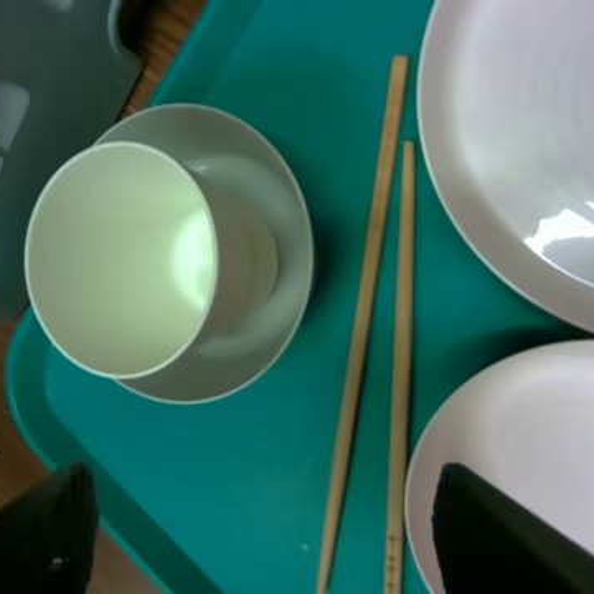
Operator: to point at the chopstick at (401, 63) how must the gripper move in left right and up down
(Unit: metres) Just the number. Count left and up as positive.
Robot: [-0.056, +0.067]
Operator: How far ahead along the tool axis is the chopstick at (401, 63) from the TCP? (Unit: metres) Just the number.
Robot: 0.169
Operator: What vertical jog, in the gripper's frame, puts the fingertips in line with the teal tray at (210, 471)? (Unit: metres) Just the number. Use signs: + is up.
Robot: -0.121
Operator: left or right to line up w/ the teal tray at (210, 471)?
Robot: left
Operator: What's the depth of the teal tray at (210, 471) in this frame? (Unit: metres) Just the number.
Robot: 0.269
